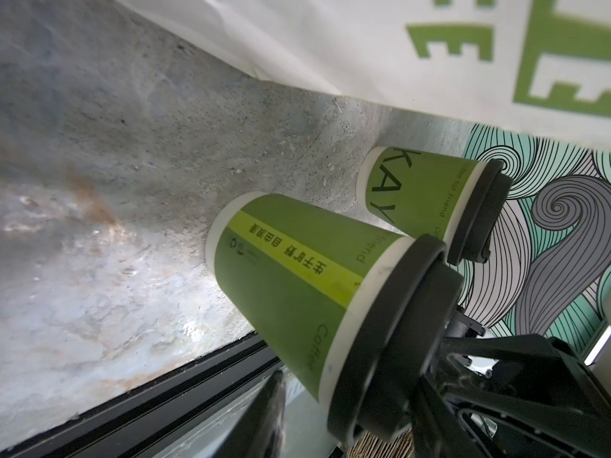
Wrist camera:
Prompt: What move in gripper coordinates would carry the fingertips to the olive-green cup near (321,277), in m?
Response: 0.008 m to the left; 0.029 m up; 0.019 m forward

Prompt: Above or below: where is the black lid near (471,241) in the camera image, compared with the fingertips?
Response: above

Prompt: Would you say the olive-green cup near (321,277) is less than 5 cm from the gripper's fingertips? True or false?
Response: true

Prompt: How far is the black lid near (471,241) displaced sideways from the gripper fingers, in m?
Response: 0.102 m to the right

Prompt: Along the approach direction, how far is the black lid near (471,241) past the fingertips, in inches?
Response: 4.6 in

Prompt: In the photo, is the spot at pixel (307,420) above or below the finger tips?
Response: below

